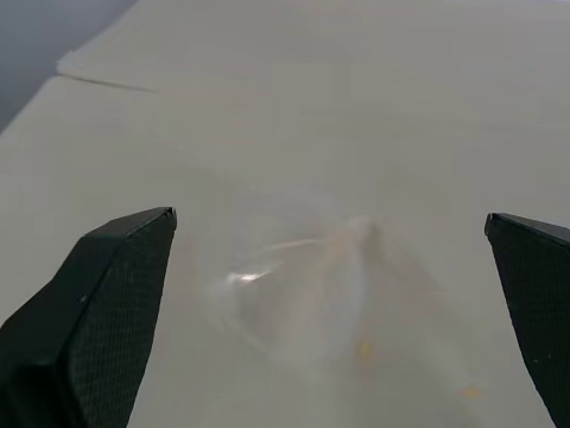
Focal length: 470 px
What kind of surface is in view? It is a broad, pale, off-white surface.
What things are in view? A blurry see-through object, a few small orange-yellow specks and two dark gripper fingers are in view.
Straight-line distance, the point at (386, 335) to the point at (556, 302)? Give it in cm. 10.1 centimeters or so.
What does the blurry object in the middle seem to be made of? It seems to be made of clear plastic or glass.
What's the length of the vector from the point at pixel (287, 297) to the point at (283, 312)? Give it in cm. approx 0.8 centimeters
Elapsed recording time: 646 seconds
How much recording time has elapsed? 646 seconds
